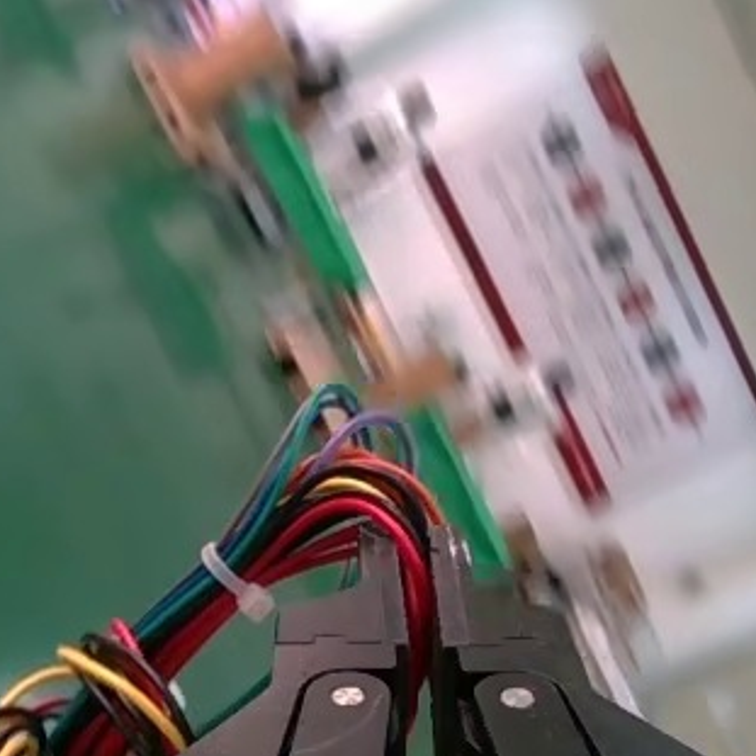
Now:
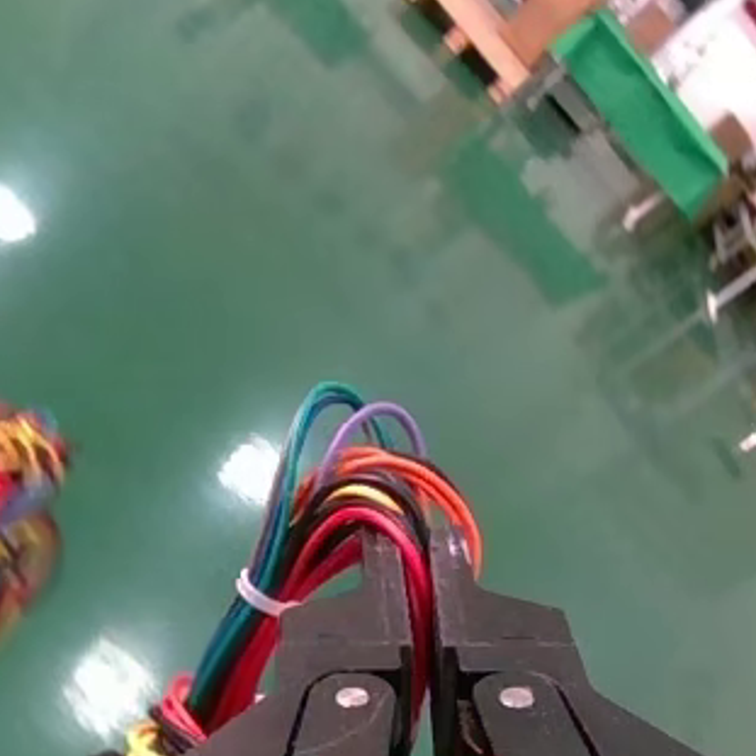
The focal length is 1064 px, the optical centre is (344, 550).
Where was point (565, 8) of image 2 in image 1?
[405, 399]
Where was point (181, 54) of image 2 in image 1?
[57, 340]
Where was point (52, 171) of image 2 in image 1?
out of view
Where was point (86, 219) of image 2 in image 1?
out of view
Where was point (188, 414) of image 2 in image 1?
out of view
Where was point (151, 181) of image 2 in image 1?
out of view
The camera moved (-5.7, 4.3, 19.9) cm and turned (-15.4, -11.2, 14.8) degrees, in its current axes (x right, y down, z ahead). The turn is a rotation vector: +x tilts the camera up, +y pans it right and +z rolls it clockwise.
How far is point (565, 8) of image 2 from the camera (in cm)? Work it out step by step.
Match in image 1: (405, 399)
Lens distortion: small
Without the rotation = (405, 399) rotated by (15.4, 11.2, -14.8) degrees = (546, 40)
Parallax in y = 40 - 8 = 32 px
Pixels from centre = 40 - 550 = -510 px
Depth = (focal length · move down - pixels from centre · move ahead) / parallax = (1064 · 4.3 - (-510) · 19.9) / 32 = (4575.2 - (-10149)) / 32 = 14724.2 / 32 = 460.1 cm
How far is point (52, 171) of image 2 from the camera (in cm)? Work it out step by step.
Match in image 1: out of view, so can't triangulate
Depth by eye ≈ 229.1 cm
